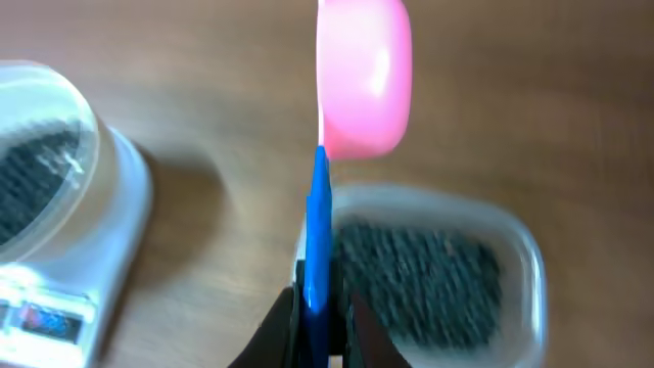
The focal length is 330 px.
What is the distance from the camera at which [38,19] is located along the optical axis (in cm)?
43.4

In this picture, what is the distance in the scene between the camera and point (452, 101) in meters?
0.340

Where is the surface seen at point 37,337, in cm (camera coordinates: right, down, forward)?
(-24.4, 13.1, 28.0)

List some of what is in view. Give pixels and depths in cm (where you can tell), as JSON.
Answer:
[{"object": "pink scoop", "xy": [365, 76], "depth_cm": 11.6}, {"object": "clear tub", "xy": [523, 250]}]

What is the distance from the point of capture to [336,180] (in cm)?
32.2

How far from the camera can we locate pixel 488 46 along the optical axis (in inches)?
14.08

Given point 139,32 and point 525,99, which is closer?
point 525,99

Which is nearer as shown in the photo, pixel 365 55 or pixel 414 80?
pixel 365 55

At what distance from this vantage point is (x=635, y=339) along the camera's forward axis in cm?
25.7

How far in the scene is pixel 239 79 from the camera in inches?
14.67

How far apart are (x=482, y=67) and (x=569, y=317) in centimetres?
24.8

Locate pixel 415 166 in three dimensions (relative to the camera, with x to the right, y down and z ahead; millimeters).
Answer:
(89, -17, 320)

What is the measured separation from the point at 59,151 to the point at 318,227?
0.326 meters

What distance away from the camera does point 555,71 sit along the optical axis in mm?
341

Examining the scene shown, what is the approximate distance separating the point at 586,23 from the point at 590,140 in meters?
0.144

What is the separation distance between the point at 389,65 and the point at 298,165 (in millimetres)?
221

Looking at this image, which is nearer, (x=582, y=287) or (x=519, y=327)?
(x=519, y=327)

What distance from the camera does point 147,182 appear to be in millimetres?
329
